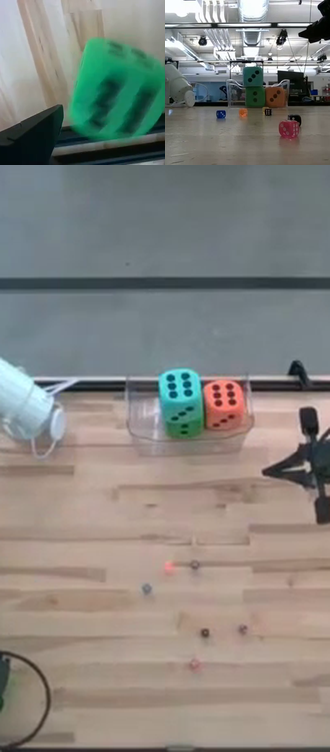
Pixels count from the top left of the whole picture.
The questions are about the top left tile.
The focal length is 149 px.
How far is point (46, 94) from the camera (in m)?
0.20
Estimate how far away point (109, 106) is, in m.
0.12
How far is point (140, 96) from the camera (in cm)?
12.2
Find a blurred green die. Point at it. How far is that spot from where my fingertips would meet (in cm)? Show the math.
Where the fingertips would meet: pixel (117, 109), depth ≈ 11.0 cm
Blurred green die: pixel (119, 89), depth ≈ 11.9 cm
Ahead = object depth − fingertip depth = 11.9 − 11.0 = 0.9 cm
Right of the fingertips ≈ 0.2 cm
Down from the fingertips ≈ -1.5 cm
Total distance = √(ahead² + right² + down²) = √(0.9² + 0.2² + (-1.5)²) = 1.8 cm
